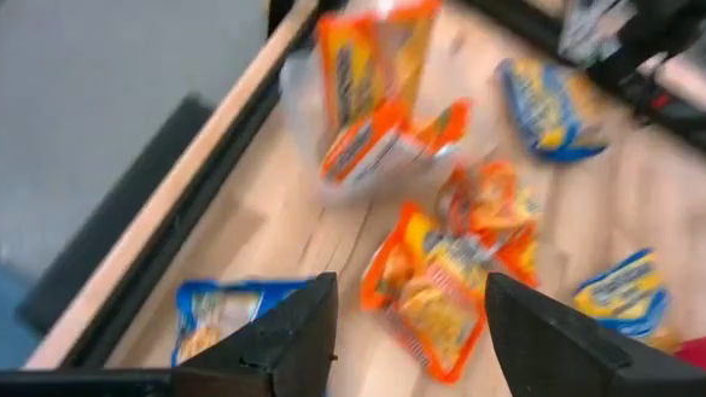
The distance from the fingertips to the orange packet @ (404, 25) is 28.9 cm.
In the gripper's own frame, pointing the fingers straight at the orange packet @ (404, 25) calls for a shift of 1.2 cm right and 9.8 cm up.
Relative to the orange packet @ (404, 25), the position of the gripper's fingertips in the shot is lower.
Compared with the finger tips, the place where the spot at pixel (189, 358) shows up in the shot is lower.
